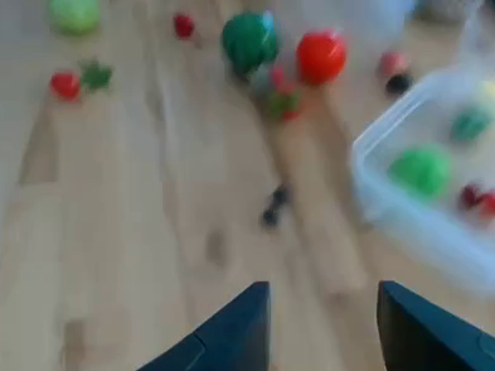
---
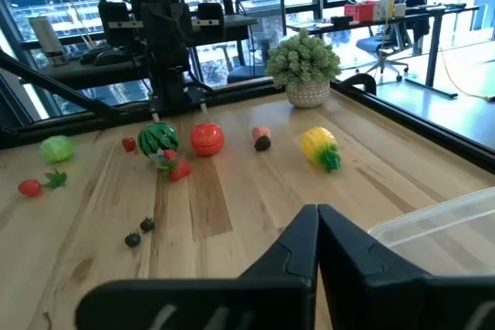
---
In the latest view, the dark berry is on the left.
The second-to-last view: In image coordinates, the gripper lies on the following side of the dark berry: left.
